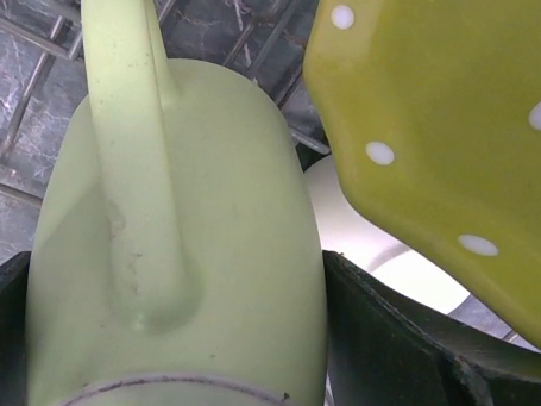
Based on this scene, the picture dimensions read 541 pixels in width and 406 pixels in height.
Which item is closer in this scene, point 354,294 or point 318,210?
point 354,294

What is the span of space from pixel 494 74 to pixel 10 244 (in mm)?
183

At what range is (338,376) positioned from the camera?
0.407 ft

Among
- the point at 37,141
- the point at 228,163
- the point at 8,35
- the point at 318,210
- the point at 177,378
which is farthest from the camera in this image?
the point at 318,210

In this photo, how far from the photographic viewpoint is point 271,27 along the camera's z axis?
0.19 m

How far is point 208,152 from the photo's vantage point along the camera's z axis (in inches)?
4.43

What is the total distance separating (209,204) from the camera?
105 mm

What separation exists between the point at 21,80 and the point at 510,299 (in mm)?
157

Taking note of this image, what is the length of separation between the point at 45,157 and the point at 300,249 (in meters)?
0.12

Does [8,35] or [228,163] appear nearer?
[228,163]

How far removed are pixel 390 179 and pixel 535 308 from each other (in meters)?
0.04

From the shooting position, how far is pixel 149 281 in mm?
89

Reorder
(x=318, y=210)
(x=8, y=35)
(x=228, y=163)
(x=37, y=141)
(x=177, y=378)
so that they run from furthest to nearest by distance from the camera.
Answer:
(x=318, y=210), (x=37, y=141), (x=8, y=35), (x=228, y=163), (x=177, y=378)

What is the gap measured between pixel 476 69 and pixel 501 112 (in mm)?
14

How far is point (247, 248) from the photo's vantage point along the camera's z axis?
4.11 inches

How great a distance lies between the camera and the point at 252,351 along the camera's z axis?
9.5cm

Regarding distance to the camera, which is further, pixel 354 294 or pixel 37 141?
pixel 37 141

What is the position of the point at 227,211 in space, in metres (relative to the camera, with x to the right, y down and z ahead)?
(-0.009, 0.002, 0.106)

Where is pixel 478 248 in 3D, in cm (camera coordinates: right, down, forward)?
(3.8, 0.9, 10.5)

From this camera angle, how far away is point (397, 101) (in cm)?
13.5

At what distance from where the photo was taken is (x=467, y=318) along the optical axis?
322mm

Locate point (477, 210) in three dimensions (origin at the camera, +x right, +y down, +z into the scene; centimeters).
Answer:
(4.1, 0.1, 11.2)
